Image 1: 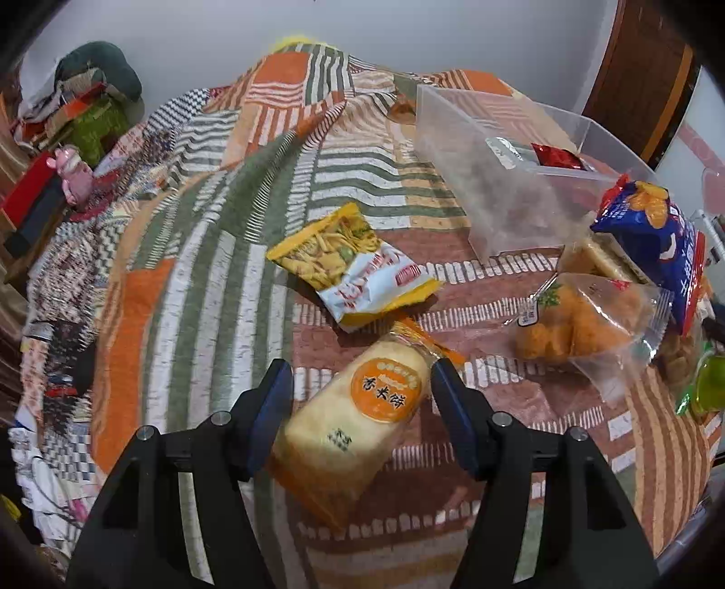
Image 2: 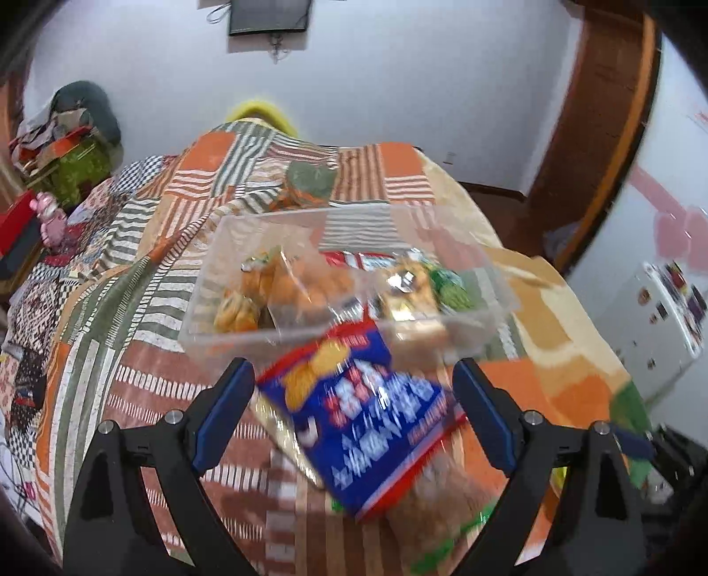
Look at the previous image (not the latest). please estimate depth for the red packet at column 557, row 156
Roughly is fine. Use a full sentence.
The z-distance from the camera to the red packet at column 557, row 156 is 220 mm.

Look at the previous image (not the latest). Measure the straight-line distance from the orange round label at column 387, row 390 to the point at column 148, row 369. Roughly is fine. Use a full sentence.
The 3D distance between the orange round label at column 387, row 390 and the point at column 148, row 369 comes to 124 mm.

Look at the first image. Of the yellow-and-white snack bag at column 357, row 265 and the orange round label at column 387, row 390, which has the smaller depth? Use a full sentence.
Of the orange round label at column 387, row 390 and the yellow-and-white snack bag at column 357, row 265, the one nearer the lens is the orange round label.

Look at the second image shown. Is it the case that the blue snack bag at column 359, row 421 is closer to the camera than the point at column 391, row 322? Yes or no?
Yes

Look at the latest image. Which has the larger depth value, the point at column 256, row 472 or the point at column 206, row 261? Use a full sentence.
Comparing the point at column 256, row 472 with the point at column 206, row 261, the object at greater depth is the point at column 206, row 261.

